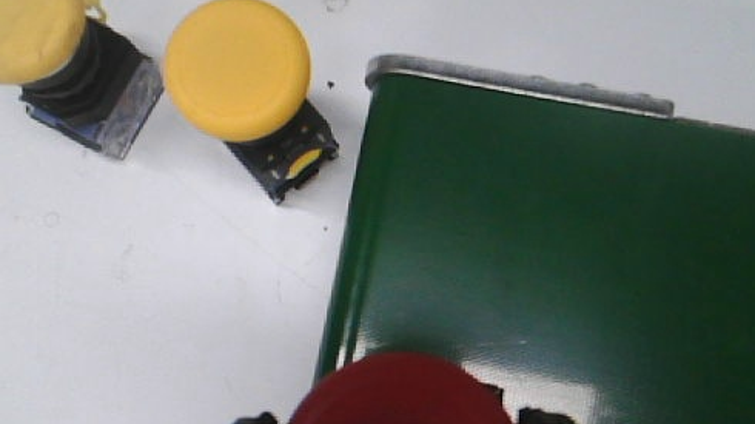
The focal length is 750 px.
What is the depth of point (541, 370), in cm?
19.2
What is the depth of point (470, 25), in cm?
27.4
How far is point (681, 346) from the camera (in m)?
0.192
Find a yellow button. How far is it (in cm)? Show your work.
Pixel: (238, 53)
Opposite edges: (165, 69), (308, 69)
Size in the image = 308 - 165 = 143 px
Actual size ~ 3.7 cm
Distance from the camera = focal length * actual size / size in the image = 750 * 3.7 / 143 = 19.4 cm
